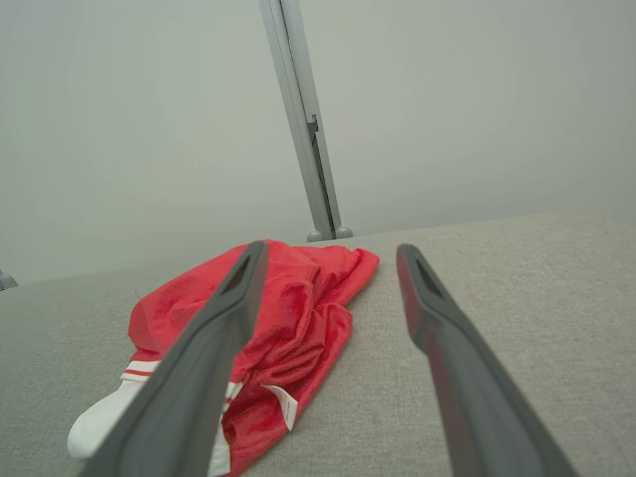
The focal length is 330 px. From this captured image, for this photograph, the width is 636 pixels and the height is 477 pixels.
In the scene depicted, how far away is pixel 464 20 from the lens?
1.749 ft

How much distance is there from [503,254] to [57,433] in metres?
0.439

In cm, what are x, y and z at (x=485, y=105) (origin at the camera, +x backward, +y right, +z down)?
(-59.0, 31.8, -25.2)

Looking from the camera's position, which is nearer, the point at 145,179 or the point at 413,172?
the point at 413,172

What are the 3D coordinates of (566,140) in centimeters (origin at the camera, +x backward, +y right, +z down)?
(-59.0, 48.2, -19.1)

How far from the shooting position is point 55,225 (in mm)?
883

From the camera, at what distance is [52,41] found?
0.661 m

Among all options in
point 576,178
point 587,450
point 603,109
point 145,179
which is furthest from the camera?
point 145,179

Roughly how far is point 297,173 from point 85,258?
667mm

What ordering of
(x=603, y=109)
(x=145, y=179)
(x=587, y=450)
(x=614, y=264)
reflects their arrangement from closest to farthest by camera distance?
(x=587, y=450) < (x=614, y=264) < (x=603, y=109) < (x=145, y=179)

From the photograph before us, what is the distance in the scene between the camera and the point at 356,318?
0.296 metres

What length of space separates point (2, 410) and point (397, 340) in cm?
35.9

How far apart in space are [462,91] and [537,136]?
6.90 inches

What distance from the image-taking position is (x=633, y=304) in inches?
9.67

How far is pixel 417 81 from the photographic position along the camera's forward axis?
591 millimetres

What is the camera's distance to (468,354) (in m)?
0.067

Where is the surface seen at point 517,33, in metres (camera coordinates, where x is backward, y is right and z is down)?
(-0.527, 0.345, -0.356)

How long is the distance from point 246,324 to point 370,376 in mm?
185

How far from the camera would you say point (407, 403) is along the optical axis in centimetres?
21.7

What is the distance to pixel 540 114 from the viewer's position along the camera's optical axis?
0.579 metres

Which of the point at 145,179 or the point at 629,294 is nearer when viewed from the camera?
the point at 629,294

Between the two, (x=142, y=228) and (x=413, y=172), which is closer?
(x=413, y=172)

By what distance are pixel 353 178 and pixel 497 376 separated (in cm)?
66.1
